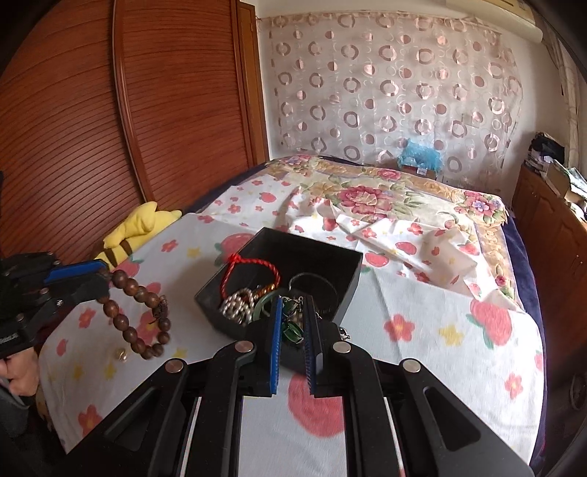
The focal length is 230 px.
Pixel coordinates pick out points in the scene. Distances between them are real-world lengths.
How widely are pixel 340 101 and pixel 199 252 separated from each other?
1.905 metres

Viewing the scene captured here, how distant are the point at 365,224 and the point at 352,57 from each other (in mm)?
1576

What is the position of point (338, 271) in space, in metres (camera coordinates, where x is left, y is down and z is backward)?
(-0.051, 0.027, -0.247)

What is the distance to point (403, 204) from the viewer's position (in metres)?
0.945

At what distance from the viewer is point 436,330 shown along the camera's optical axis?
202 millimetres

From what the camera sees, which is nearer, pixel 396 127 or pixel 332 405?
pixel 332 405

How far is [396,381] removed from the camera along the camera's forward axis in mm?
65

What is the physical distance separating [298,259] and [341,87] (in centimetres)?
192.8

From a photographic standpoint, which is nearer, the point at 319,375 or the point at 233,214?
the point at 319,375

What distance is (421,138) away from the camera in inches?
59.79

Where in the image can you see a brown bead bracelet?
(137, 315)

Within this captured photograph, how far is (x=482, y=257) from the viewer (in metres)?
0.495

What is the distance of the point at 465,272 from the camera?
18.95 inches

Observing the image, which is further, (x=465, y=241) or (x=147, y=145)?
(x=147, y=145)

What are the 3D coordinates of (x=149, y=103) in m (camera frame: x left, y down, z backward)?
(0.572, -0.572, -0.628)

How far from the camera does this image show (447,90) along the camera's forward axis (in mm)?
1129

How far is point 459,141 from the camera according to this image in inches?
51.75

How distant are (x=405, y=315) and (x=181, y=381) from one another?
23.8 centimetres
